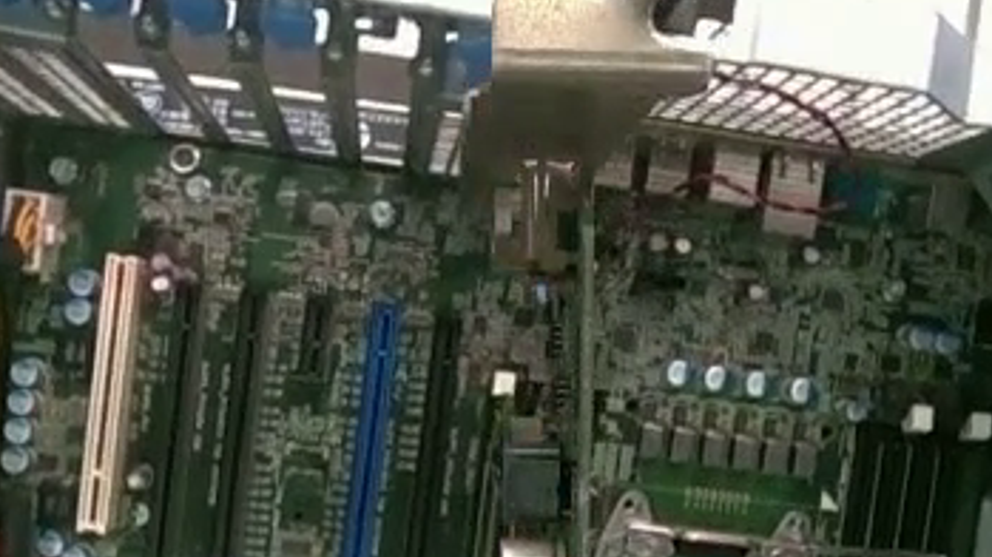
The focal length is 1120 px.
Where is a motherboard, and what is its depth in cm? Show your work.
Location: (282, 370)
Edge pixels: (4, 542), (956, 550)
Size in the image = sqrt((956 - 4)**2 + (550 - 542)**2) = 952 px
Actual size ~ 30.8 cm
Distance = focal length * actual size / size in the image = 1120 * 30.8 / 952 = 36.2 cm
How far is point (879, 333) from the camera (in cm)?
37.2
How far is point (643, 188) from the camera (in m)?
0.350
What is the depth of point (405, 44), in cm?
24.7
